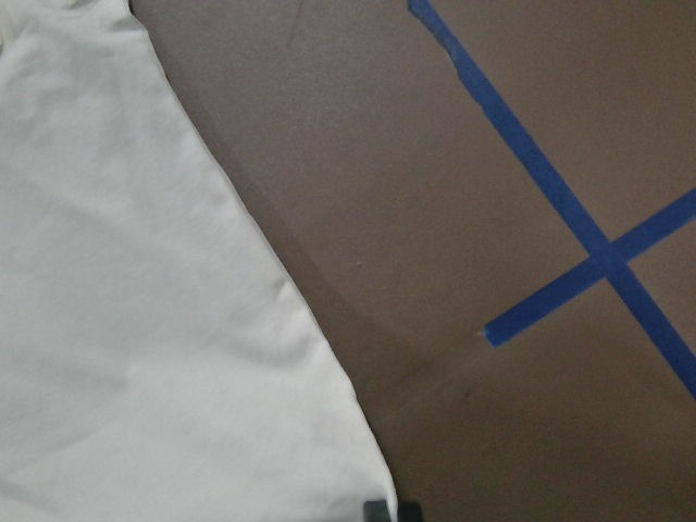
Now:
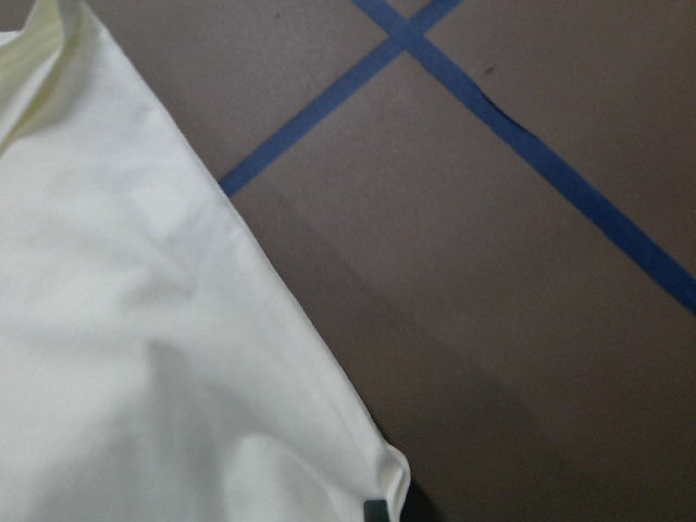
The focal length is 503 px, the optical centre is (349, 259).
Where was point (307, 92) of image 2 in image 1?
out of view
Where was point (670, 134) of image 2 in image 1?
out of view
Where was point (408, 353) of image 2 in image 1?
out of view
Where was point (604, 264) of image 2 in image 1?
out of view
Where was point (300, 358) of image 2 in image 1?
out of view
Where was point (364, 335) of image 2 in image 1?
out of view
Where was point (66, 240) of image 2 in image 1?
out of view
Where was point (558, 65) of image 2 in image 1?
out of view
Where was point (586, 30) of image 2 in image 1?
out of view
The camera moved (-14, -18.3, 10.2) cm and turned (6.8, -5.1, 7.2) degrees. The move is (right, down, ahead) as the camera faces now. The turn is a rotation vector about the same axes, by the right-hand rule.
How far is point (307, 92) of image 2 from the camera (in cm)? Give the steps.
In image 1: out of view, so can't triangulate
Depth by eye: about 22.2 cm
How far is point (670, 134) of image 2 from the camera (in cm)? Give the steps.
In image 1: out of view, so can't triangulate
Depth by eye: about 18.5 cm
